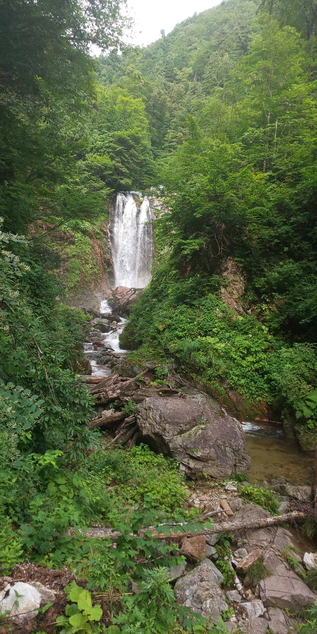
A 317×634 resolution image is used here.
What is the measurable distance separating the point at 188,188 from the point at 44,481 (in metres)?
9.91

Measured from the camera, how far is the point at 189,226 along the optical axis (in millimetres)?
11008

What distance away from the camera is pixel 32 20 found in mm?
6426

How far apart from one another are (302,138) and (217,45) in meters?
45.1

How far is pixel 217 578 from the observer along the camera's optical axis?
118 inches

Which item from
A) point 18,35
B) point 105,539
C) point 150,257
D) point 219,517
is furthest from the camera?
point 150,257

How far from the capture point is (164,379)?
7.77m

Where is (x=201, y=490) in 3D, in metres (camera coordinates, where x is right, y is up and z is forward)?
(0.73, -2.91, 4.63)

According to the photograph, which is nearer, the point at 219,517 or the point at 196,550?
the point at 196,550

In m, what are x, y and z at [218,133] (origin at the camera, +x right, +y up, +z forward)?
(2.83, 8.70, 13.12)

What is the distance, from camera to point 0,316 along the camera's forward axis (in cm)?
254

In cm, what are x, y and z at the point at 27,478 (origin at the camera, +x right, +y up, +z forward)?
(-118, -145, 247)

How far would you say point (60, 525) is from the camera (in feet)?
7.52

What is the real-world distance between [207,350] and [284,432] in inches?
112

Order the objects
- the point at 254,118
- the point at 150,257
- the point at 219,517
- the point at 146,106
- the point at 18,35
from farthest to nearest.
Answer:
the point at 146,106 → the point at 150,257 → the point at 254,118 → the point at 18,35 → the point at 219,517

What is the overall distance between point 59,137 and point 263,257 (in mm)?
7352

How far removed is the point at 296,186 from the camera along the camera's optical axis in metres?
9.52

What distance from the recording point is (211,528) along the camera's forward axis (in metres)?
2.68

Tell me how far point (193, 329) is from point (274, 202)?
5427 mm

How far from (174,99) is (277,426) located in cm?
4127

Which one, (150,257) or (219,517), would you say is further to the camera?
(150,257)

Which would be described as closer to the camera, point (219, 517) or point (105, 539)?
point (105, 539)

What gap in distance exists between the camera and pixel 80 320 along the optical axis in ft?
34.6
